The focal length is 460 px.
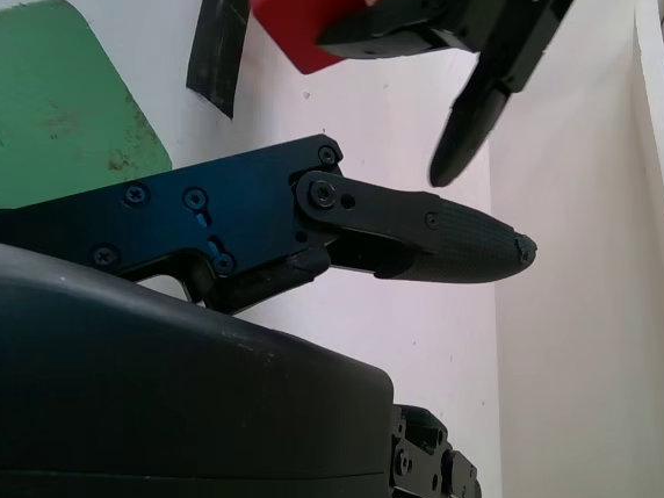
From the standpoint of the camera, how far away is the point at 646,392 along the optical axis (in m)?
0.725

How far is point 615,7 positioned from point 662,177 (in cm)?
46.2

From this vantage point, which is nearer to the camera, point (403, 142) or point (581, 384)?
point (403, 142)

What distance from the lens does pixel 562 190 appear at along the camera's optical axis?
34.91 inches

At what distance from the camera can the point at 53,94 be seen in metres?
0.106

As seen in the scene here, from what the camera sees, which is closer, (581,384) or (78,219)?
(78,219)

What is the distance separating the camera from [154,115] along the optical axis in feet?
0.615

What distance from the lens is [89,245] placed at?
2.93 inches

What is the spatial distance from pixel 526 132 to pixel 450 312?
64.1 cm

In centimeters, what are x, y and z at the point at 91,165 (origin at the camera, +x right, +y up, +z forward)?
(-5.7, 2.0, 11.1)

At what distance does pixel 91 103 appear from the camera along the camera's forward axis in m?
0.113

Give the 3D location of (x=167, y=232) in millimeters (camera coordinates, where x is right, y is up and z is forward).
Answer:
(-28, 3, 80)

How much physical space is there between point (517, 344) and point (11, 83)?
892 millimetres

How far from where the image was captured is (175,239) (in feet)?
0.263

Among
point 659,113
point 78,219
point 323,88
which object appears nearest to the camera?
point 78,219

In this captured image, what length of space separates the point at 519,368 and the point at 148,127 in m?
0.861

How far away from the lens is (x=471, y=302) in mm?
542

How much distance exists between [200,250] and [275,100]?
19.5 centimetres

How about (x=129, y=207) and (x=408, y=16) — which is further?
(x=408, y=16)

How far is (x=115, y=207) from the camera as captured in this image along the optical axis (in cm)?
7.7

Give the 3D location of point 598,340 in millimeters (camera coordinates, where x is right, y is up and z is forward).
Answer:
(476, -164, 782)

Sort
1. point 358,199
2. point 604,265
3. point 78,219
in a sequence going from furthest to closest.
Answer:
point 604,265 > point 358,199 > point 78,219

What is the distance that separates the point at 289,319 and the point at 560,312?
736mm
